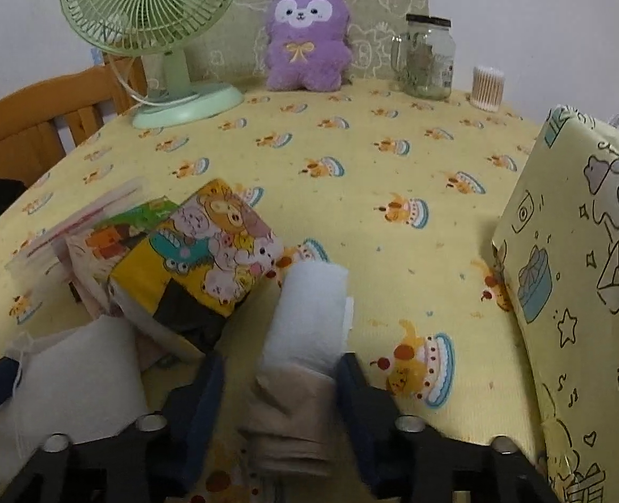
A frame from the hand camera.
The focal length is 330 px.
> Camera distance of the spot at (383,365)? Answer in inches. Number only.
5.1
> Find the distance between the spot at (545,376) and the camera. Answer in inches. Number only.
4.0
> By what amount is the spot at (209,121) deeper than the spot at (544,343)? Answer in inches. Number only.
10.9
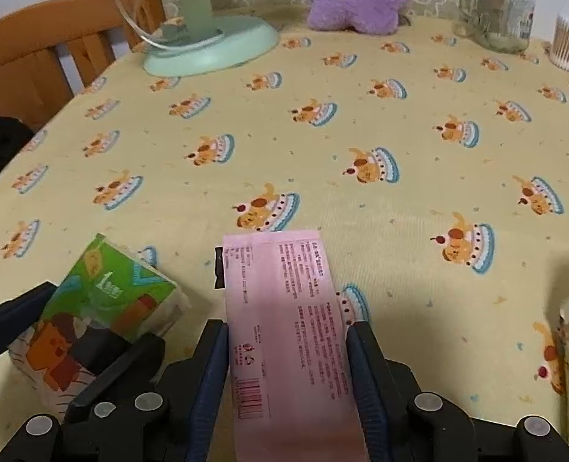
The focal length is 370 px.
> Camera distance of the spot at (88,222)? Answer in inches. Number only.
9.2
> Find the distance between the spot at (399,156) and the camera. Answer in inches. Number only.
9.6
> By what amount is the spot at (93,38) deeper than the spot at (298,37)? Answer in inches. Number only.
6.2
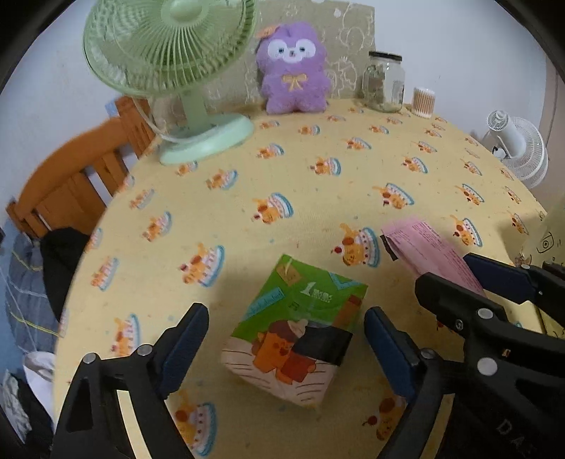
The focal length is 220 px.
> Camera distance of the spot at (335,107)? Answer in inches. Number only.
15.3
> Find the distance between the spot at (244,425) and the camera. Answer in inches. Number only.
3.4
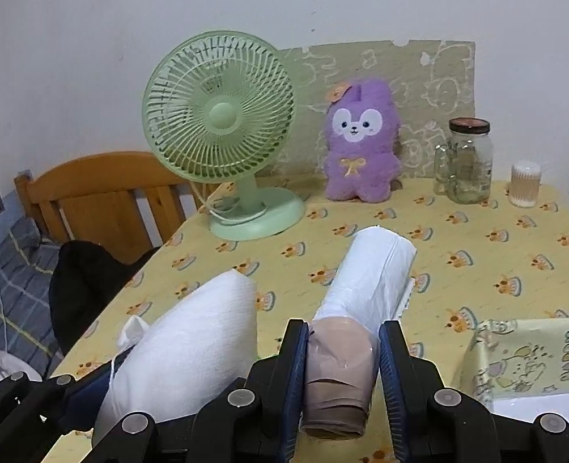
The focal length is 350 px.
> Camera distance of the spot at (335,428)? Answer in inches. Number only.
3.6
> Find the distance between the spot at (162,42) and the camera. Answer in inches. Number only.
27.3
